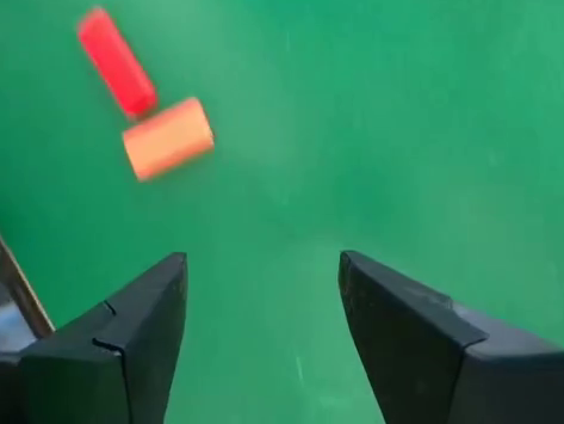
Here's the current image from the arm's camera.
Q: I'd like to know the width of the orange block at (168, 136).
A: I'd say 5cm.
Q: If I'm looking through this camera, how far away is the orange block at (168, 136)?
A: The depth is 29cm.
